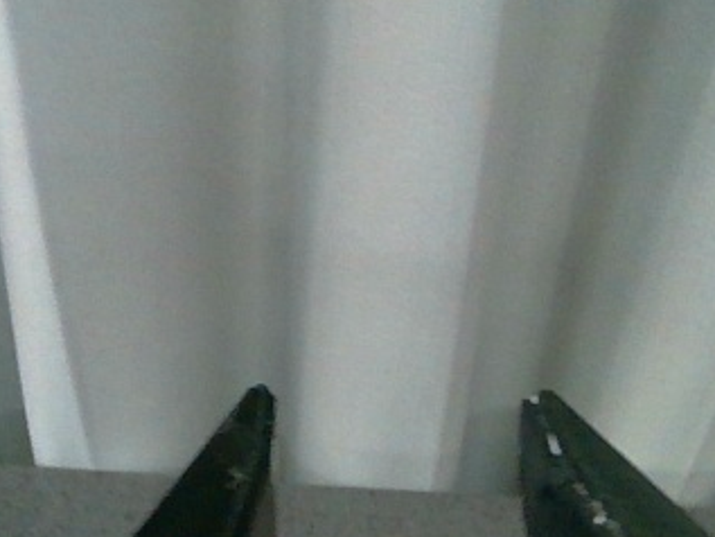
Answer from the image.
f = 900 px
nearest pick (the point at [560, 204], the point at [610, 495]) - the point at [610, 495]
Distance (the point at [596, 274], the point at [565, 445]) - 41.1 cm
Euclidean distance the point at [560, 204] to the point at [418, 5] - 14.9 cm
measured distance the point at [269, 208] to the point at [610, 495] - 40.1 cm
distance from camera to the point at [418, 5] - 37.2 cm
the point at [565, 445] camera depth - 8.8 cm
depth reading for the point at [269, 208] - 47.3 cm
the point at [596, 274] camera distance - 48.5 cm
